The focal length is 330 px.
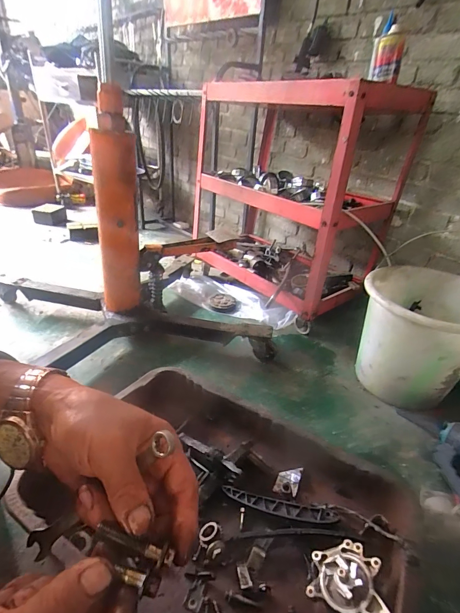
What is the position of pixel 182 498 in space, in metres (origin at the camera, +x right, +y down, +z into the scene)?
(-0.031, 0.126, 0.210)

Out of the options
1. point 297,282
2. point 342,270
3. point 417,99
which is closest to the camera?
point 417,99

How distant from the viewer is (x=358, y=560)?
1.638ft

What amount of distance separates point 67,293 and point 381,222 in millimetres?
1105

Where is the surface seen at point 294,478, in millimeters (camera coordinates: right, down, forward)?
(136, 365, 680)

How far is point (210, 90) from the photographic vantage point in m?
1.214

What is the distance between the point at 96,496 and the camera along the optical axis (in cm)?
20.4

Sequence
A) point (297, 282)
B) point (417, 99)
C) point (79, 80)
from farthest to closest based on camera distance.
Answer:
point (79, 80), point (297, 282), point (417, 99)

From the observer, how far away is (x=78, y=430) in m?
0.208

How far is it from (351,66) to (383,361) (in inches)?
41.83

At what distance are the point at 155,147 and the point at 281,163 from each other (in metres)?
1.146

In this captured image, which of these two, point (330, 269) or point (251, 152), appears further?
point (251, 152)

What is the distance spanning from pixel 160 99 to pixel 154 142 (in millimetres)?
793

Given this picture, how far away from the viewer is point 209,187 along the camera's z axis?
134.7 centimetres

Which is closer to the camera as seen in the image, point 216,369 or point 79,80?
point 216,369

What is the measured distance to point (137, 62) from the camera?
1804 mm

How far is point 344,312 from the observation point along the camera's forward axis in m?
1.189

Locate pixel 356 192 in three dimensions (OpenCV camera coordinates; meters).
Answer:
(0.478, -0.427, 1.273)

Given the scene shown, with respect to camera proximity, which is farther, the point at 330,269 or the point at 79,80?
the point at 79,80

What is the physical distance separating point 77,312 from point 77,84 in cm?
116.9

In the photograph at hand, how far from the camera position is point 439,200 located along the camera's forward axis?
1.039 metres

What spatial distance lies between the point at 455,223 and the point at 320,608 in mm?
1056

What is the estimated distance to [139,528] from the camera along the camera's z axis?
19.1cm
